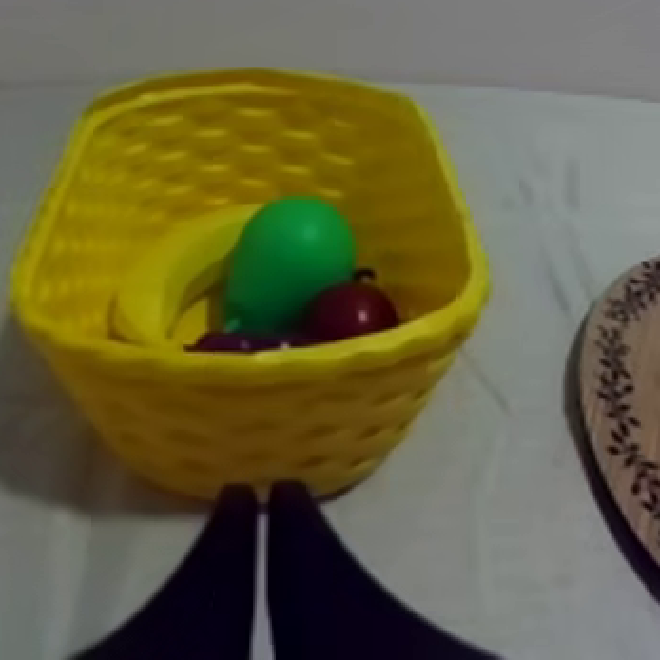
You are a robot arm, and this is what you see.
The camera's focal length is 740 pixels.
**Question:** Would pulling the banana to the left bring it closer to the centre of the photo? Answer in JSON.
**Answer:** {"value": "no"}

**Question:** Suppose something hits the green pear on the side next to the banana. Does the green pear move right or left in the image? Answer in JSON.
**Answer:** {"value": "right"}

